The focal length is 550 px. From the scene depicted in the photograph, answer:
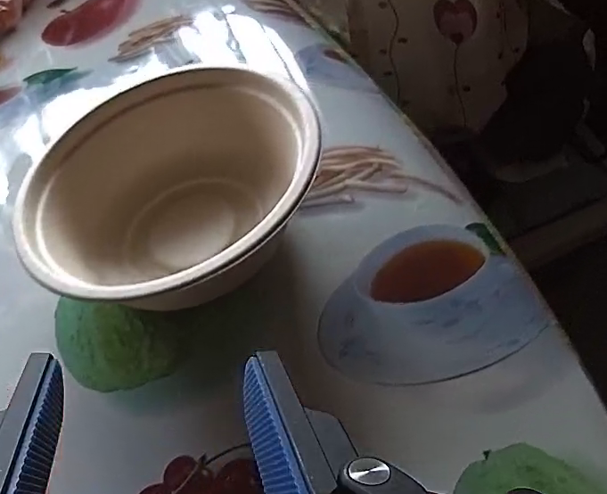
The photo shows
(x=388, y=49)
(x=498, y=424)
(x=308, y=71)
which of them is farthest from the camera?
(x=388, y=49)

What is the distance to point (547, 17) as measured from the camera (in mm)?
587

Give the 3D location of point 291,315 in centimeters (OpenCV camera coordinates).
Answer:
(-0.4, 2.7, 21.6)

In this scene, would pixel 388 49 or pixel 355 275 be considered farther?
pixel 388 49

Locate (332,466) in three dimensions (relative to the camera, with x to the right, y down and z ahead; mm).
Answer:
(6, 36, 86)

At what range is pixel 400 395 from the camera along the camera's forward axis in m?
0.19

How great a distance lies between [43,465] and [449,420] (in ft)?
0.46

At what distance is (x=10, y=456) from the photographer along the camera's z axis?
0.07 m

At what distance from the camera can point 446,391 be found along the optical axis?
18.9 cm

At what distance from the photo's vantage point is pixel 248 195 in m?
0.25

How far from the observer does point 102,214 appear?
24.4 centimetres

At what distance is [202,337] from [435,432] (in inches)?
3.89

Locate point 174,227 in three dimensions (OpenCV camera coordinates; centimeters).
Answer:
(-6.0, -0.9, 25.0)

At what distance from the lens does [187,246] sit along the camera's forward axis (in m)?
0.24

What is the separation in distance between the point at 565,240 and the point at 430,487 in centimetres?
56.6

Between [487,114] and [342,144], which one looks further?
[487,114]

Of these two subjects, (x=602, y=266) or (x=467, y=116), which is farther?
(x=602, y=266)

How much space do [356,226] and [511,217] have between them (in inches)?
18.50

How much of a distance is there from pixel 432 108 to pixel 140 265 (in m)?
0.37

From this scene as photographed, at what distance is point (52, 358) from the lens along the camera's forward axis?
106mm

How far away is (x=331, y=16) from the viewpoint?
61.6 cm

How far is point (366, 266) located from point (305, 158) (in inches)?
2.22

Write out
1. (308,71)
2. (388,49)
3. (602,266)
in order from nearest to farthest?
(308,71) → (388,49) → (602,266)
